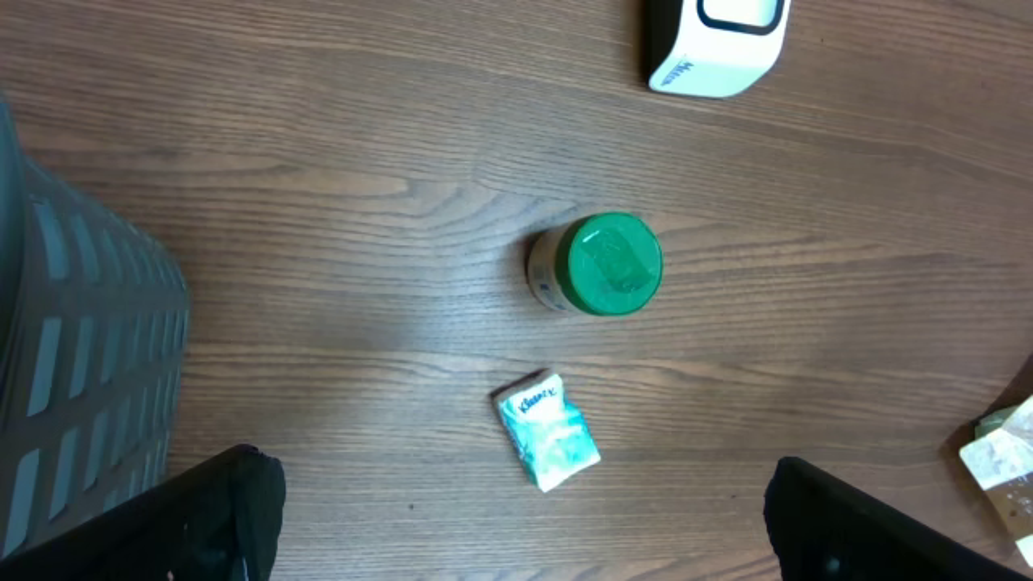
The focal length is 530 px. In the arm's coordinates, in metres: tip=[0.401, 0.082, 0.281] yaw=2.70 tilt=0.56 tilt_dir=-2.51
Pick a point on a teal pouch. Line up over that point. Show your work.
Teal pouch: pixel (543, 420)
Where the gripper would land: (399, 348)
Error right in the image ~ 0.097 m
Error up in the image ~ -0.049 m
Image right, in the arm's axes = (cos(yaw), sin(yaw)) = (cos(2.70), sin(2.70)) = (-0.904, 0.427)
Image up, in the arm's axes = (-sin(yaw), cos(yaw)) = (-0.427, -0.904)
Move = error right * image right + error up * image up = 0.097 * (-0.904, 0.427) + (-0.049) * (-0.427, -0.904) = (-0.067, 0.086) m
New position = tip + move = (0.401, 0.082) + (-0.067, 0.086) = (0.334, 0.168) m
Length of the move = sqrt((-0.067)**2 + 0.086**2) = 0.109 m
Lined up already (within 0.02 m)? 0.109 >= 0.02, so no
